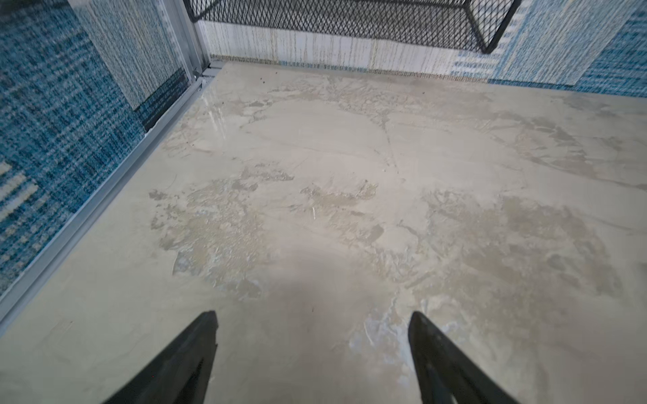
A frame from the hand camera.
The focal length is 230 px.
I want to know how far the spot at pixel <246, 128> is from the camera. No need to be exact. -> 28 centimeters
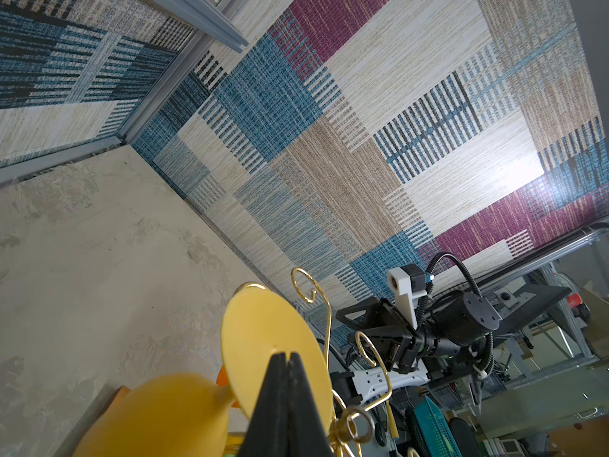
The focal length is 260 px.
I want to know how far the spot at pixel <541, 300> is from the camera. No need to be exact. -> 74 centimeters
